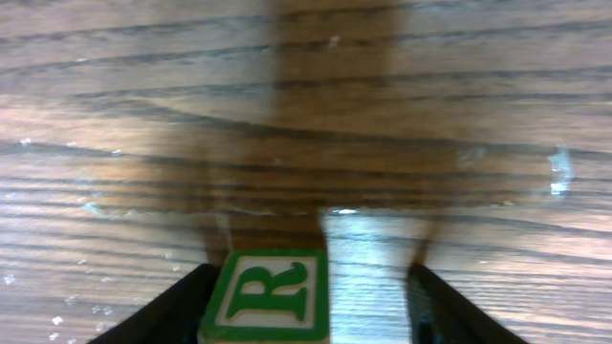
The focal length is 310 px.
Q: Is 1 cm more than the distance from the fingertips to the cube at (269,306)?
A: no
